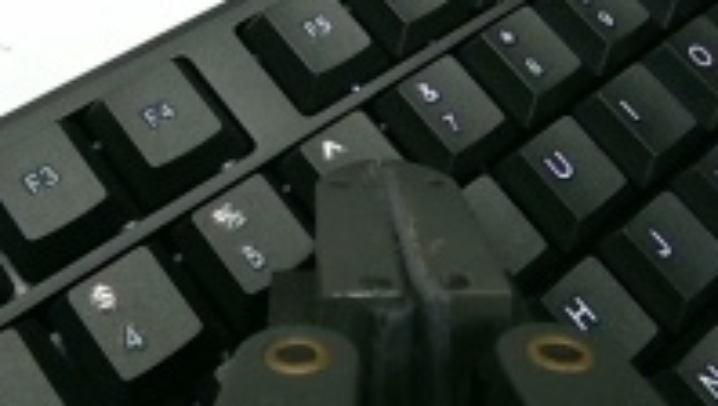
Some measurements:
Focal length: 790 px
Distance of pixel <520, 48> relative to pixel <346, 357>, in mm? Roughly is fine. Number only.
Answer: 77
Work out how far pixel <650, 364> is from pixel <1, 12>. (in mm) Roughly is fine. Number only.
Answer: 124
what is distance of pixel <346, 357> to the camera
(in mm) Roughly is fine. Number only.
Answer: 70
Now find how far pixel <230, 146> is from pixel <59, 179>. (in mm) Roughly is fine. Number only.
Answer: 24
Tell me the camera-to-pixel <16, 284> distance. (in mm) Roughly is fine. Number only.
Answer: 102
